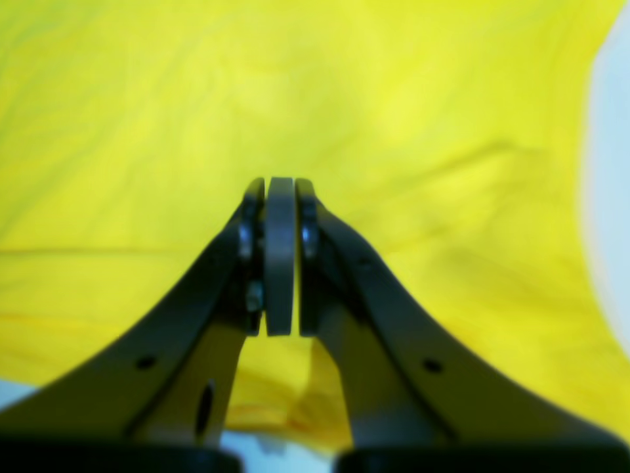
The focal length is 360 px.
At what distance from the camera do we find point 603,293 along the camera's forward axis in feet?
0.61

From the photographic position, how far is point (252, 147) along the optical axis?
0.23 meters

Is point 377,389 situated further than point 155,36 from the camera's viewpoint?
No

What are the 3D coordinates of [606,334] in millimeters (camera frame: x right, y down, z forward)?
(141, 47, 184)

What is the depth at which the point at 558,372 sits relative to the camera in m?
0.19

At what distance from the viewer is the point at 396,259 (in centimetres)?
21.2

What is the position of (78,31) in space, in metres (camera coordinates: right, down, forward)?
(-0.176, -0.152, 0.253)

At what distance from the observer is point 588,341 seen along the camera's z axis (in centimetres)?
18.7

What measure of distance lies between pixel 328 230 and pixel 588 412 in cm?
18.1

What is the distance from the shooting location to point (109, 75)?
248 millimetres

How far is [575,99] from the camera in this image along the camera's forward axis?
0.629 feet

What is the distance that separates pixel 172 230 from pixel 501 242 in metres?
0.20

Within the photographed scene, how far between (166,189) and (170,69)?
83 mm

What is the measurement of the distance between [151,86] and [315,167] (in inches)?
5.18

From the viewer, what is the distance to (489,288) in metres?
0.20

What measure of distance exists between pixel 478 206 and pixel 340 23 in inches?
5.35

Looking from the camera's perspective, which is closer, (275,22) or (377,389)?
(377,389)

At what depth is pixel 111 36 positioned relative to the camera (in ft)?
0.81

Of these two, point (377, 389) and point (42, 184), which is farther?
point (42, 184)

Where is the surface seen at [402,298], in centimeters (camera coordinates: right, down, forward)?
(1.8, 1.3, 7.5)

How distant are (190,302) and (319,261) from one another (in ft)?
0.11
